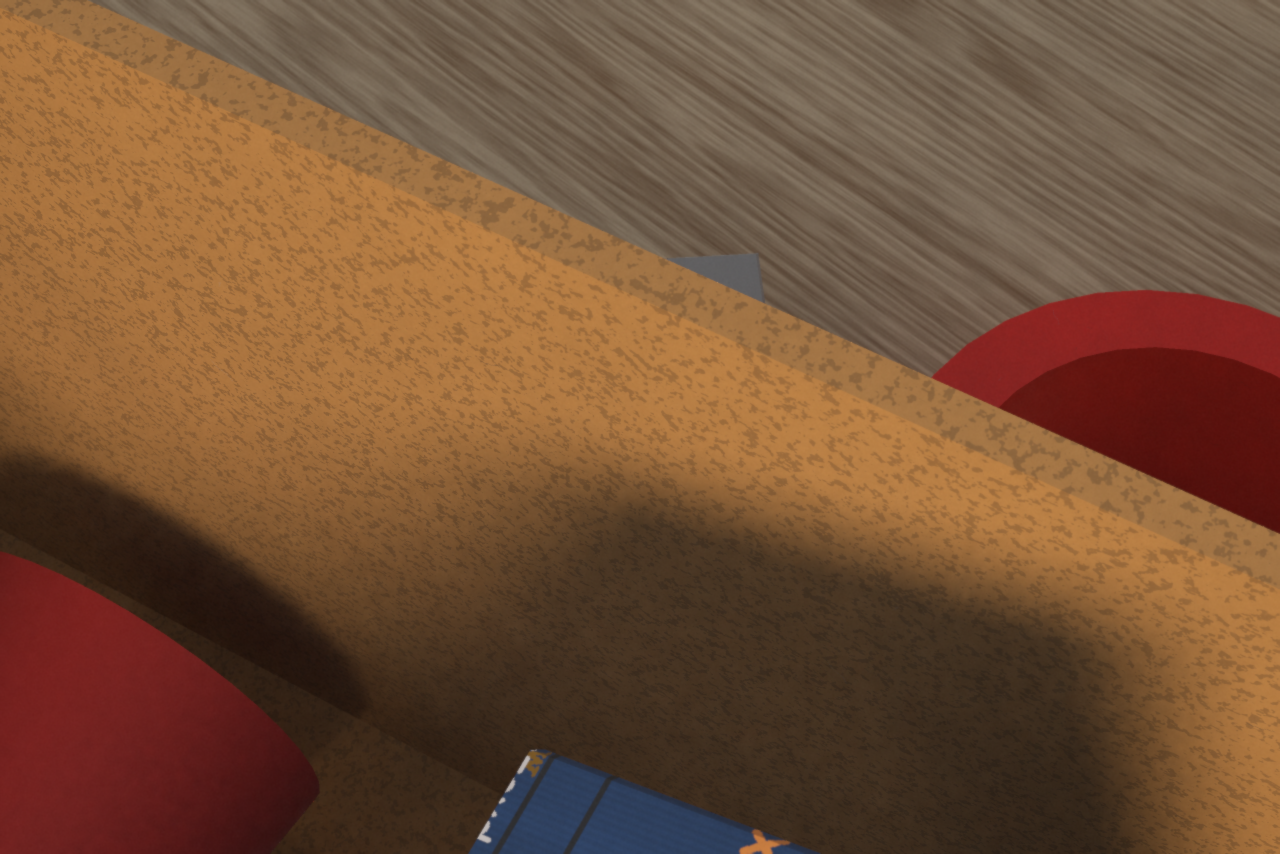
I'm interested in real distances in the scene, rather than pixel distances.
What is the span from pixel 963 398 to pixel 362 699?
0.575ft

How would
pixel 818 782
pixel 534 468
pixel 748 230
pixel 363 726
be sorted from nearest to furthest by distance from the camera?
pixel 534 468, pixel 818 782, pixel 363 726, pixel 748 230

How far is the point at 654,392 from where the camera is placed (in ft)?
0.626

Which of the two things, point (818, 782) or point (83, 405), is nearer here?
point (818, 782)

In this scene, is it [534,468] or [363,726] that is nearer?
[534,468]

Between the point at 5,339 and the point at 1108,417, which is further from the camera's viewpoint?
the point at 1108,417

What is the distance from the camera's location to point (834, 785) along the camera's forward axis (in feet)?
0.818

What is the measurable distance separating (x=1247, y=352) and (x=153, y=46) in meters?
0.201

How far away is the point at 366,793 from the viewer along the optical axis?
0.327 metres

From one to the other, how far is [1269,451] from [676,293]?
191 millimetres

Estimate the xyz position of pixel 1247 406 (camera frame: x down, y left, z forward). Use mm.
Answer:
(-4, -105, 330)

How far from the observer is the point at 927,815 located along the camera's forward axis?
24.2cm

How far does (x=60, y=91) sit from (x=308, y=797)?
13.1 cm

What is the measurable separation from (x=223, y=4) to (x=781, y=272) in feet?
0.457

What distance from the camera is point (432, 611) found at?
0.272 metres

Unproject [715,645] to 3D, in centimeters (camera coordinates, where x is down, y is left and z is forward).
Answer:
(2.7, -0.9, 23.3)

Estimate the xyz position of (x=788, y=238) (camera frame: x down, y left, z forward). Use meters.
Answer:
(-0.039, -0.030, 0.392)

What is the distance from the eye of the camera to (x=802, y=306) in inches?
15.08

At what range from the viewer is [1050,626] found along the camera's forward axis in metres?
0.189

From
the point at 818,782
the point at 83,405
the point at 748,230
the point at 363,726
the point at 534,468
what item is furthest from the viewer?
the point at 748,230

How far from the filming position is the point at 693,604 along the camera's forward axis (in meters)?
0.226

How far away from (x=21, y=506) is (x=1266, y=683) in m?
0.227

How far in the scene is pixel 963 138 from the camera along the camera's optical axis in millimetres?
406
